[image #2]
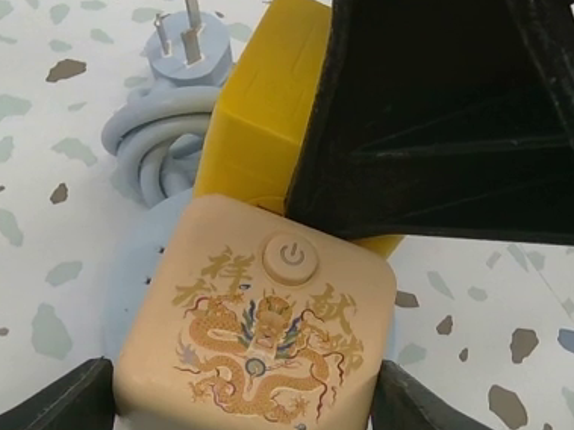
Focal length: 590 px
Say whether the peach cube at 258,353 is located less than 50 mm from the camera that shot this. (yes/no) no
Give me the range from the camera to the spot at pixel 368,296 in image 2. ~138 mm
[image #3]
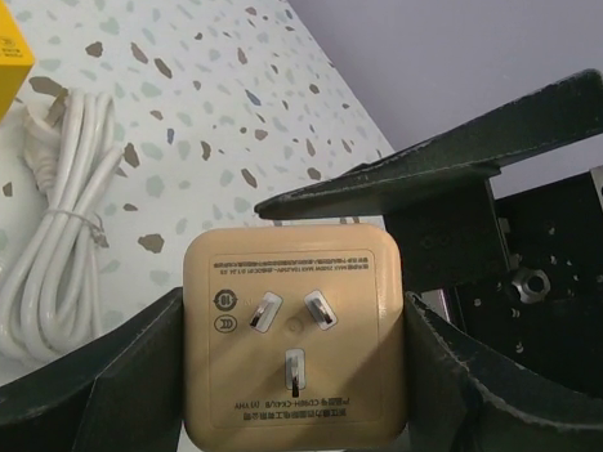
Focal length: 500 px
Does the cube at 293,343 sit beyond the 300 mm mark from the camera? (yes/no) no
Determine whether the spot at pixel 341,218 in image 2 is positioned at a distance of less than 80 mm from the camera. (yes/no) no
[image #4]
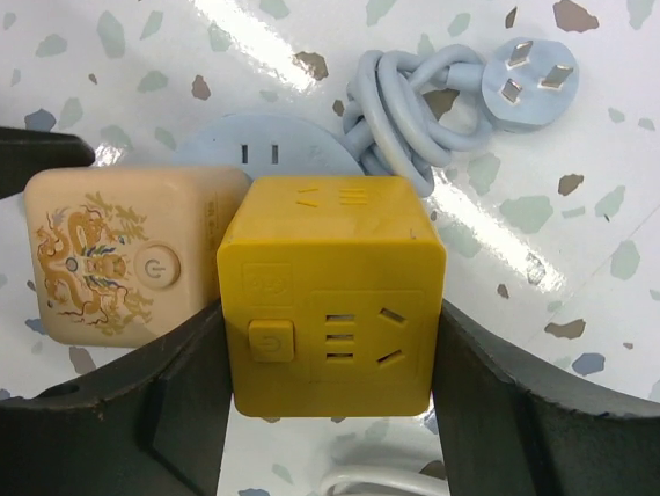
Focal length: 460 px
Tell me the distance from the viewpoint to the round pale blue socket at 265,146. ~190 mm
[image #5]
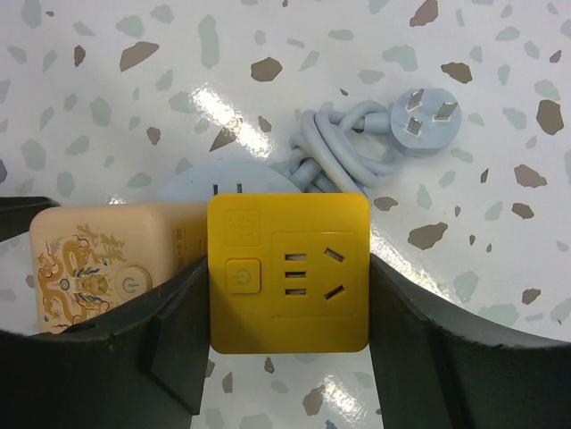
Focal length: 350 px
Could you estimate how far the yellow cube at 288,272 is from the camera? ~125 mm
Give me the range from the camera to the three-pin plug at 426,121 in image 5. ~205 mm
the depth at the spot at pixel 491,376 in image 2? ~236 mm
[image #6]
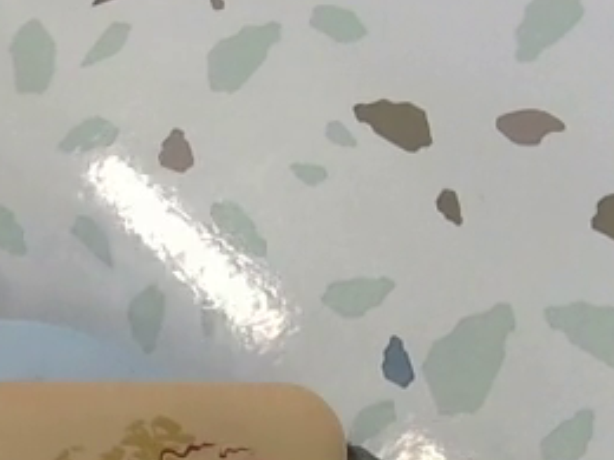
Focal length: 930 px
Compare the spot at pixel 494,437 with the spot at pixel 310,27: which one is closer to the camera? the spot at pixel 494,437
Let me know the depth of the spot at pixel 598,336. ~211 mm
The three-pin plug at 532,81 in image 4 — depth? ~192 mm
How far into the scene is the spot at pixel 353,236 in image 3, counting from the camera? ~127 mm
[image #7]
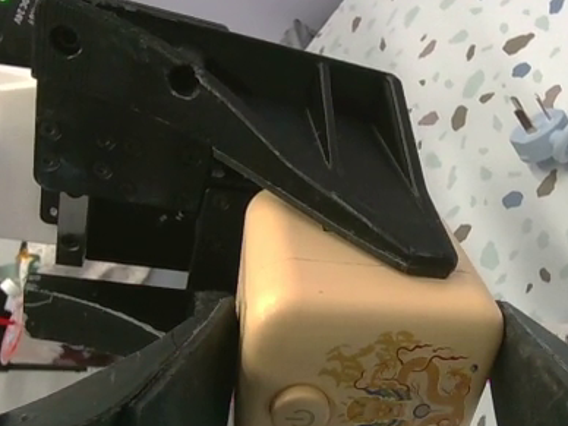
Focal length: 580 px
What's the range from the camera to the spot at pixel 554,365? ~91 mm
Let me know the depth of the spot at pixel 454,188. ~408 mm
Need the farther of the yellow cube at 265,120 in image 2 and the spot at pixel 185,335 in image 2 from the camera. the yellow cube at 265,120 in image 2
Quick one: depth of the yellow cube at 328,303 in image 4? ~121 mm
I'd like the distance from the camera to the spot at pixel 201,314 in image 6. ~217 mm
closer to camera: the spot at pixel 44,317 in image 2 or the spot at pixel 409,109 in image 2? the spot at pixel 409,109 in image 2
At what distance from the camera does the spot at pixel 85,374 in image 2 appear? ~124 mm
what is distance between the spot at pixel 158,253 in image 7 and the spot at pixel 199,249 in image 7 ~20 mm
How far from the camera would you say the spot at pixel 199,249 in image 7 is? ~207 mm
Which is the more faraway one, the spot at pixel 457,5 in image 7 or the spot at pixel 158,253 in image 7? the spot at pixel 457,5 in image 7
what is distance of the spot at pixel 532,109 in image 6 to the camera ~227 mm
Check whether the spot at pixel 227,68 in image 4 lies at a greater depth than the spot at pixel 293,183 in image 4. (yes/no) yes
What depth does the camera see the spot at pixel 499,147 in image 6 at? ~225 mm
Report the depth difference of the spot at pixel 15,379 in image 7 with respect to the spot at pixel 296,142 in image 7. ~2165 mm
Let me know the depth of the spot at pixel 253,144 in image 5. ~214 mm
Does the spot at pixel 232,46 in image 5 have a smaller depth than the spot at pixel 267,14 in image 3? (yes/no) yes
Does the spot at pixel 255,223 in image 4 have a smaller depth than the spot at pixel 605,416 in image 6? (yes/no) yes
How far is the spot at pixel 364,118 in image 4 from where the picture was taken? ~203 mm
